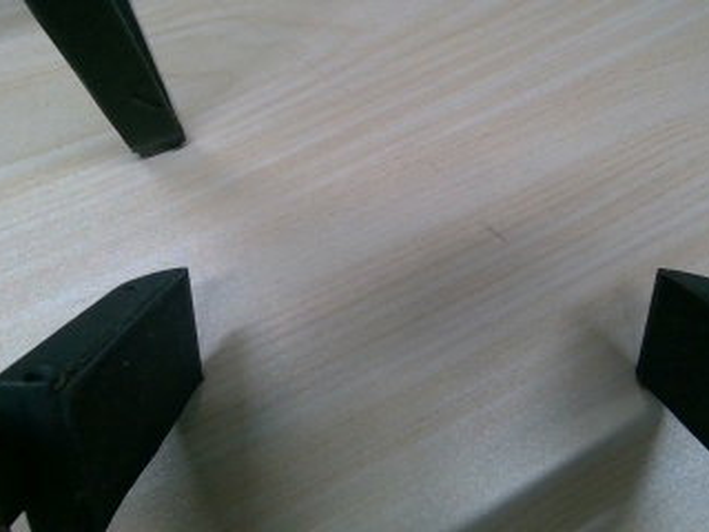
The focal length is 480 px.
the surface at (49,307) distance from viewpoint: 0.123 metres
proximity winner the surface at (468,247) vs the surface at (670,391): the surface at (670,391)
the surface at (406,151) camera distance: 0.156 metres
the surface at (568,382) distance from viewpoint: 0.119 metres
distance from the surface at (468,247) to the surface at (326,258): 0.041 metres
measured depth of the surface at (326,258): 0.138 metres
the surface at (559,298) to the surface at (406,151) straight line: 0.066 metres
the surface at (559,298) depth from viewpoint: 0.130 metres
